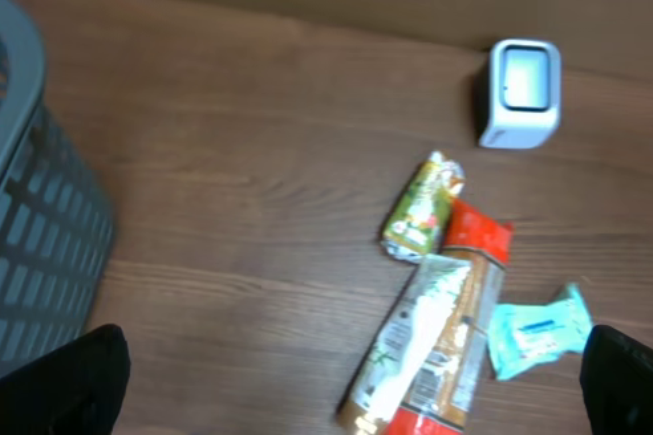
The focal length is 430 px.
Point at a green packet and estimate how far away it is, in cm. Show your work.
Pixel: (418, 218)
Edges: (397, 257), (451, 160)
Span in pixels = sqrt((451 - 397)^2 + (257 - 160)^2) = 111 px
Physical span ≈ 13.9 cm
Distance from the camera = focal length * physical span / span in pixels = 430 * 13.9 / 111 = 53.8 cm
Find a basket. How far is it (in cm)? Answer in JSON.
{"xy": [17, 214], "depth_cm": 27.2}
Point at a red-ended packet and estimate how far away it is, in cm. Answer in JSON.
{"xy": [433, 409], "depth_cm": 42.9}
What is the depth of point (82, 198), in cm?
36.9
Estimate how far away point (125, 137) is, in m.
0.533
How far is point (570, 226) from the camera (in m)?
0.572
